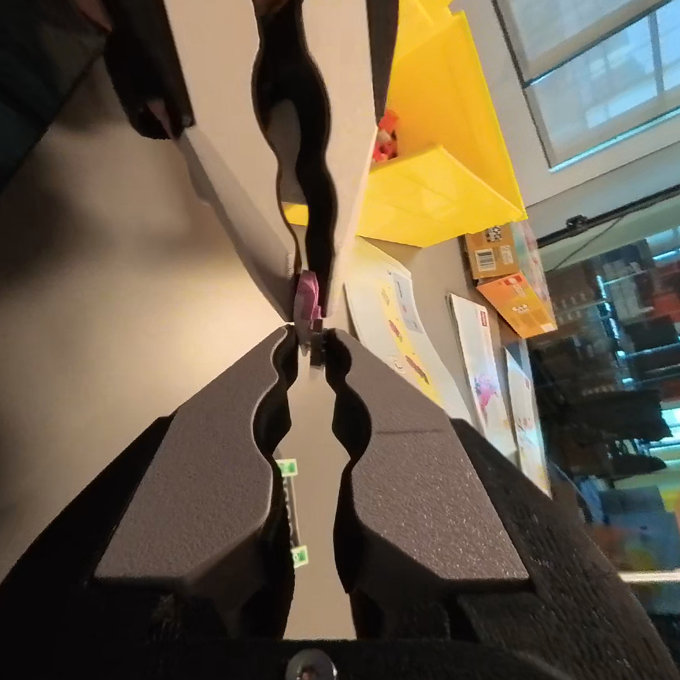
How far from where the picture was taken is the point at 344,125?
0.468ft

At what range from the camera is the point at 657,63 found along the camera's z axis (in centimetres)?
299.4

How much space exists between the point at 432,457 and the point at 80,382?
122 millimetres

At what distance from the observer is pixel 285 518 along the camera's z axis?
19.7 centimetres

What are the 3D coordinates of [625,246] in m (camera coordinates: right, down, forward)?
(2.225, -0.708, 3.682)

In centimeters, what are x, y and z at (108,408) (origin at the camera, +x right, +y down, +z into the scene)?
(-8.3, 2.5, 14.9)

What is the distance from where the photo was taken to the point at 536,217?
12.120 feet

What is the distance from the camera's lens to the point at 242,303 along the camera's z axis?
0.736ft

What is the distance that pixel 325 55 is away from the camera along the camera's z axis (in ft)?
0.453

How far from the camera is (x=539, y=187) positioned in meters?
3.662

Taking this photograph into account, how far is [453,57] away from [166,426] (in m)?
0.498

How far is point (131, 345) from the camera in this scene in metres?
0.164

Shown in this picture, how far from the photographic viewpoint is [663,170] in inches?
129.85

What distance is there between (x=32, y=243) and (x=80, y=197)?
0.100 ft

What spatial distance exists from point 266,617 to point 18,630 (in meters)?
0.145

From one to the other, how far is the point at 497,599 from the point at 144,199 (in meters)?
0.195

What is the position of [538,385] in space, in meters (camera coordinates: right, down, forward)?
(1.877, 0.474, 4.306)
